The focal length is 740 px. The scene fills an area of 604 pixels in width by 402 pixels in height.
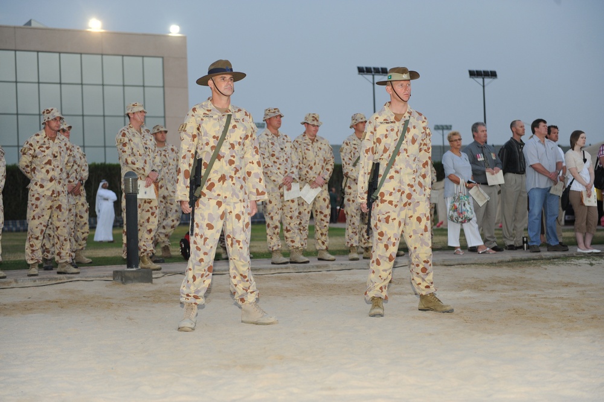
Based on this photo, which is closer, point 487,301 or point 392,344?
point 392,344

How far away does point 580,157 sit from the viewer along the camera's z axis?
39.1ft

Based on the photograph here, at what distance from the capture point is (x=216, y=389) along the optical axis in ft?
14.1

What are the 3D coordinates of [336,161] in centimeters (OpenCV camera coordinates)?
(281, -320, 5947)

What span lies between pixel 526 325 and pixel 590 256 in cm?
601

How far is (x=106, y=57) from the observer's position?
44281mm

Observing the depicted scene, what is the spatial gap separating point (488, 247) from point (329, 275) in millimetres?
3724

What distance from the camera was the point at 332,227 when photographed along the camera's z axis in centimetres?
2492

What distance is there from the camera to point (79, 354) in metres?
5.27

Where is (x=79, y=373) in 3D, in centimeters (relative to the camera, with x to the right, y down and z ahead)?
(-142, 110, 471)

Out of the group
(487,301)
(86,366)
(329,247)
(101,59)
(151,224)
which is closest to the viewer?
(86,366)

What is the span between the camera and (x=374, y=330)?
598 cm

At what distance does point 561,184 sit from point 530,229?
0.92 m

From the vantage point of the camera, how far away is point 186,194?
6.14m

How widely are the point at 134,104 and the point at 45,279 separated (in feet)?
8.91

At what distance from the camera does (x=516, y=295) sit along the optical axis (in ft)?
25.6

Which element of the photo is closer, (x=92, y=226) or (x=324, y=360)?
(x=324, y=360)

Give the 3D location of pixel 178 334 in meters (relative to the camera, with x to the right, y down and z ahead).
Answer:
(-1.01, 1.09, 6.01)

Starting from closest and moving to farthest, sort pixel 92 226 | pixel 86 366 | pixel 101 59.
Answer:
pixel 86 366 → pixel 92 226 → pixel 101 59

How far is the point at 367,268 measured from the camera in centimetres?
1068

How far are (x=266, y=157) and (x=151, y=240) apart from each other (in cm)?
208

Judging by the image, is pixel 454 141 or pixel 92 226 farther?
pixel 92 226

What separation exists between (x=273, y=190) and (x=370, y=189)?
14.7ft
